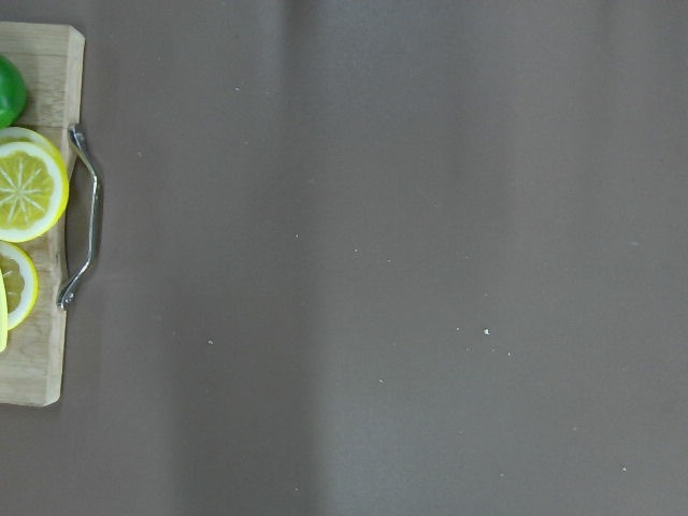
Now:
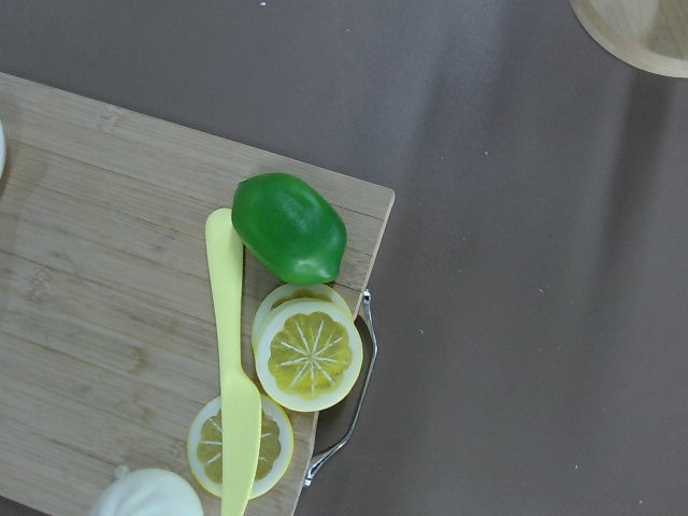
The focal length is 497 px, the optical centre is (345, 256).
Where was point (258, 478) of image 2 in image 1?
[11, 311]
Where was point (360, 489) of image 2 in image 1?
[118, 302]
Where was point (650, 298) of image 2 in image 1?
[336, 70]
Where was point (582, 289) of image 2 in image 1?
[274, 78]
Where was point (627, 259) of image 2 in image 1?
[309, 39]
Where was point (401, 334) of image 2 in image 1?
[122, 161]
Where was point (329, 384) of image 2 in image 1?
[41, 212]
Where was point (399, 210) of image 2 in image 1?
[93, 44]
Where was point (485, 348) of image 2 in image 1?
[199, 154]
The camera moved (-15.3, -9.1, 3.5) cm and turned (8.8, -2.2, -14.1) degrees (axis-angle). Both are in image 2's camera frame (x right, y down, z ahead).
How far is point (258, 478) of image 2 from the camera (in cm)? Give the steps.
In image 1: (11, 311)
Lens distortion: small
Without the rotation = (11, 311) rotated by (-8.8, 2.2, 14.1) degrees = (20, 306)
Parallax in x = 20 - 258 = -238 px
Pixels from centre = 20 - 345 = -325 px
Depth = (focal length × move right - pixels from centre × move ahead) / parallax = (497 × (-15.3) - (-325) × 3.5) / (-238) = (-7604.1 - (-1137.5)) / (-238) = -6466.6 / (-238) = 27.2 cm
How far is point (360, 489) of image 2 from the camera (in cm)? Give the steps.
In image 1: (118, 302)
Lens distortion: small
Without the rotation = (118, 302) rotated by (-8.8, 2.2, 14.1) degrees = (123, 323)
Parallax in x = 123 - 360 = -237 px
Pixels from centre = 123 - 345 = -222 px
Depth = (focal length × move right - pixels from centre × move ahead) / parallax = (497 × (-15.3) - (-222) × 3.5) / (-237) = (-7604.1 - (-777)) / (-237) = -6827.1 / (-237) = 28.8 cm
